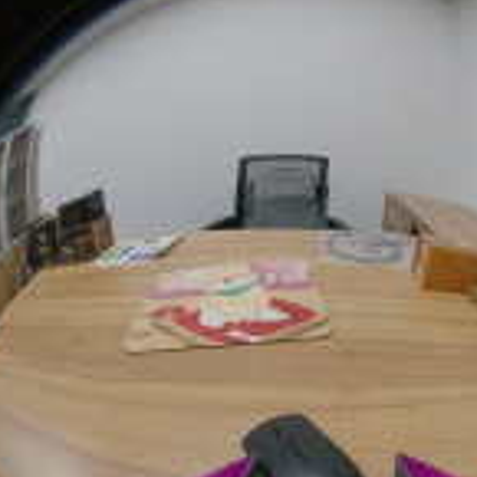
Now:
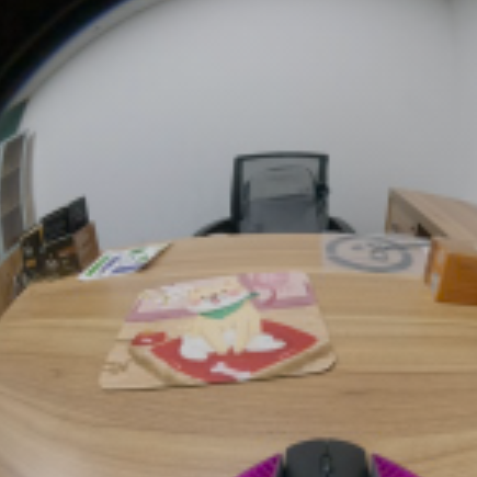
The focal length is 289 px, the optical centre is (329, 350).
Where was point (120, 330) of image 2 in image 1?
[141, 305]
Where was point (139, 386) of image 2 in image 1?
[164, 347]
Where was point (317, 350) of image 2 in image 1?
[317, 321]
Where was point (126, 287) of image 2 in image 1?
[144, 271]
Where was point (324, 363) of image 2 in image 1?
[322, 331]
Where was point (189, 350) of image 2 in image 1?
[207, 320]
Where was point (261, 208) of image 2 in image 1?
[264, 207]
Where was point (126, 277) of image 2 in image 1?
[143, 263]
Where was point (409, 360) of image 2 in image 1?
[394, 332]
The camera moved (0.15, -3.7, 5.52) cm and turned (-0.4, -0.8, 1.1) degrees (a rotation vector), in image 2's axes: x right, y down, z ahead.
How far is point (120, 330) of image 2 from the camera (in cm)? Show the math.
Same point in image 1: (141, 305)
Lens distortion: too large to triangulate
Estimated depth: about 30.1 cm
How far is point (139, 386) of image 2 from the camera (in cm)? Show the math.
Same point in image 1: (164, 347)
Lens distortion: too large to triangulate
Estimated depth: about 23.9 cm
